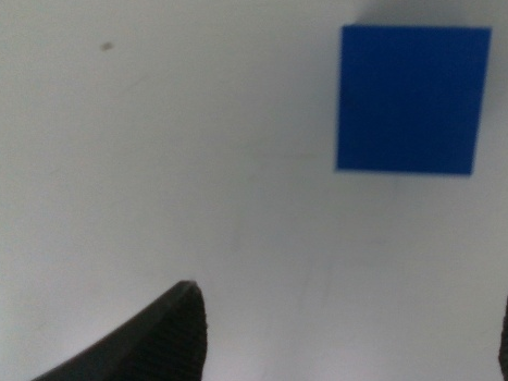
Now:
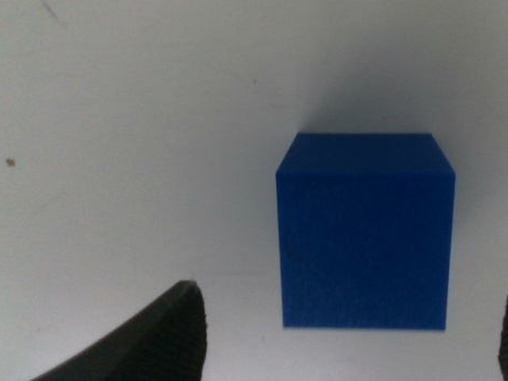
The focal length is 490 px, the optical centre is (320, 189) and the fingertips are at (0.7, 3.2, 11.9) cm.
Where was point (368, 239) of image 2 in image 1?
[413, 87]
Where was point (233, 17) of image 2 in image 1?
out of view
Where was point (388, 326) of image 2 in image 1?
[424, 169]
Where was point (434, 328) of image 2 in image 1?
[462, 169]
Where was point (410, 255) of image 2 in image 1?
[447, 102]
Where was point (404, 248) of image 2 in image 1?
[442, 96]
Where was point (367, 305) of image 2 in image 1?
[408, 147]
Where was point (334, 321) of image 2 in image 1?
[379, 162]
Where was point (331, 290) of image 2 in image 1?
[378, 132]
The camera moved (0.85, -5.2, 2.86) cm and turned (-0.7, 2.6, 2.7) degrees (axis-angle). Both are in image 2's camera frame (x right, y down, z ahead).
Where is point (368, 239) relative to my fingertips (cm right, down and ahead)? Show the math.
Match in image 1: (413, 87)
Lens distortion: small
Without the rotation = (413, 87) rotated by (0.7, -2.6, -2.7) degrees = (385, 78)
Shift in y = 78 - 239 = -161 px
Pixels from centre = 78 - 189 = -111 px
Depth = (focal length * move down - pixels from centre * move ahead) / shift = (490 * (-5.2) - (-111) * 2.86) / (-161) = (-2548 - (-317.46)) / (-161) = -2230.54 / (-161) = 13.9 cm
Right of the camera = (x - centre x) * depth / focal length = (368 - 320) * 13.9 / 490 = 1.4 cm
Down from the camera = (y - centre y) * depth / focal length = (239 - 189) * 13.9 / 490 = 1.4 cm
Offset = (right, down, depth) - fingertips = (1.4, 1.4, 13.9) - (0.7, 3.2, 11.9) = (0.7, -1.8, 2.0) cm
Between the fingers? no
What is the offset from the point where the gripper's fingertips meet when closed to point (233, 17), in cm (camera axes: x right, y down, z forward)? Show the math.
Match in image 1: out of view, so can't triangulate
Estimated depth ~ 17.0 cm
Right of the camera = (x - centre x) * depth / focal length = (233 - 320) * 17.0 / 490 = -3.0 cm
Down from the camera = (y - centre y) * depth / focal length = (17 - 189) * 17.0 / 490 = -6.0 cm
Offset = (right, down, depth) - fingertips = (-3.0, -6.0, 17.0) - (0.7, 3.2, 11.9) = (-3.7, -9.2, 5.1) cm
Between the fingers? no
